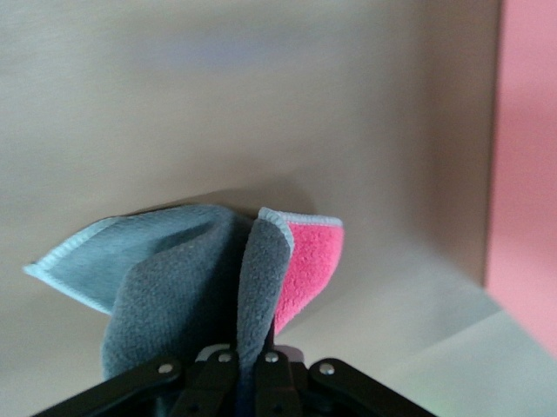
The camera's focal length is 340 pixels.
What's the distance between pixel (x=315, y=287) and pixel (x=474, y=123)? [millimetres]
Somewhere around 155 millimetres.
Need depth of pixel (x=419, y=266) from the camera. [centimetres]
About 27.8 centimetres.
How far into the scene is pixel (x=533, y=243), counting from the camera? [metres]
0.233 metres or so.
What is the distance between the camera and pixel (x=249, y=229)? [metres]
0.197 metres, roughly.
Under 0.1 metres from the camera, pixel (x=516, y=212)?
no
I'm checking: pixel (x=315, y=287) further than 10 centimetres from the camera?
yes
